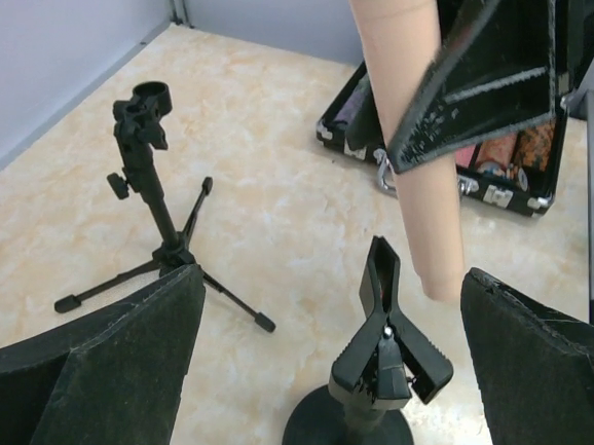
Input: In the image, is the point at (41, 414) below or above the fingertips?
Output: below
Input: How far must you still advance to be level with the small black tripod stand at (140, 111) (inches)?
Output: 8.1 in
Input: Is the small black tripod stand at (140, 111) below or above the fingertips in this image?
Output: above
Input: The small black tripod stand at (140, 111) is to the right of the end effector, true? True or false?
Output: false
